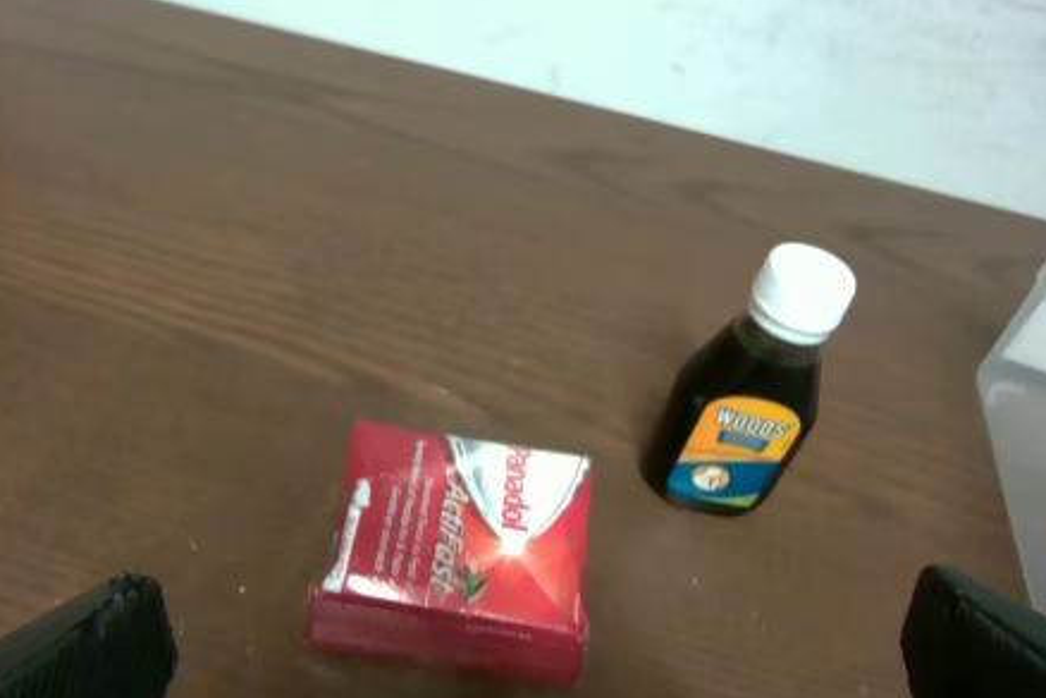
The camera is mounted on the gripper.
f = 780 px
1. So which one is bigger in real life, the red box near (452, 584) or the white cap near (803, 288)?
red box
2. Where is the white cap near (803, 288) relative to the red box near (452, 584) in the image, left or right?
right
3. Compared to the red box near (452, 584), is the white cap near (803, 288) down or up on screen?
up
